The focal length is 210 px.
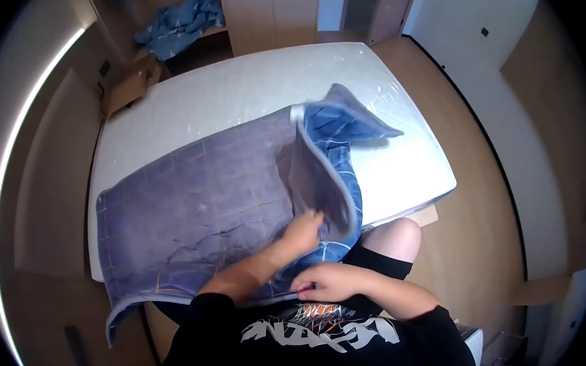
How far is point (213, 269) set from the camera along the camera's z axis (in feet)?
1.774

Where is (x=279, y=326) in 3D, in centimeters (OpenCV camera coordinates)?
(-1.9, 21.6, 26.2)

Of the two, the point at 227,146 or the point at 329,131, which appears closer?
the point at 329,131

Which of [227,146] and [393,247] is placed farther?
[227,146]

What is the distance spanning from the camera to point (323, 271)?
34.4 cm

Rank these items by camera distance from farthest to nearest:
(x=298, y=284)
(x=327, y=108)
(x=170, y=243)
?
(x=170, y=243) > (x=327, y=108) > (x=298, y=284)

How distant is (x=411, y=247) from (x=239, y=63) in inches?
46.60

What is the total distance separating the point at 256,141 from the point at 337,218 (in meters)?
0.532

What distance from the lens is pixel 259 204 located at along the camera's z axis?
74.6 cm

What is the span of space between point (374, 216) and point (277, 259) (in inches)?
25.09

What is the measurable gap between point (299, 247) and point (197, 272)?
290mm

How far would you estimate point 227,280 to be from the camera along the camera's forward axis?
1.123 ft

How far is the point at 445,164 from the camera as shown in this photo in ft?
2.726

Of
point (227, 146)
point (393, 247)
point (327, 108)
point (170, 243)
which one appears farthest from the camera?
point (227, 146)

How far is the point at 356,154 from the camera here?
86.6 centimetres

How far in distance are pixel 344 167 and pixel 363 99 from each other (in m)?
0.471

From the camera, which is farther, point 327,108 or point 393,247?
point 327,108

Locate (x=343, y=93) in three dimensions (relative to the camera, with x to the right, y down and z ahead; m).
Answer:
(0.208, -0.370, 0.791)

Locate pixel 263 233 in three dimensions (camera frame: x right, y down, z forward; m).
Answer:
(-0.104, 0.178, 0.716)

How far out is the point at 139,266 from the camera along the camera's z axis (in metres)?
0.616

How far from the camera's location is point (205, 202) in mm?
729

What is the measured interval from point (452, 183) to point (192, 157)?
1.219m

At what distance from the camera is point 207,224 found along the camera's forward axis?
70.8 cm
